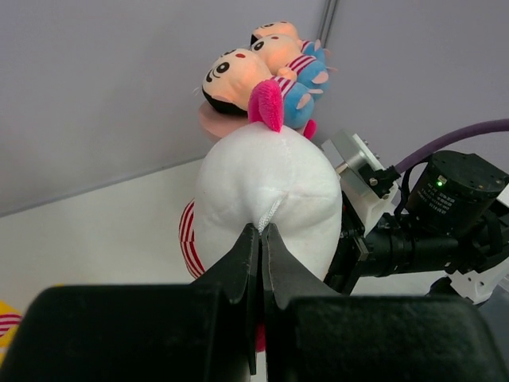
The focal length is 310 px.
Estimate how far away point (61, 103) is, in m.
0.682
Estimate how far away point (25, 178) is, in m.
0.734
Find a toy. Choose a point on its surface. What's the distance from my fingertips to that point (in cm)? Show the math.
Where the fingertips would meet: pixel (260, 231), depth: about 14.9 cm
Toy: pixel (278, 51), depth: about 54.9 cm
Forward = object depth - fingertip depth = 54.9 - 14.9 = 40.0 cm
Right of the fingertips: about 3.5 cm
Down from the fingertips: about -26.8 cm
Distance = sqrt(forward^2 + right^2 + down^2) = sqrt(40.0^2 + 3.5^2 + (-26.8)^2) = 48.3 cm
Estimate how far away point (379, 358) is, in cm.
2.9
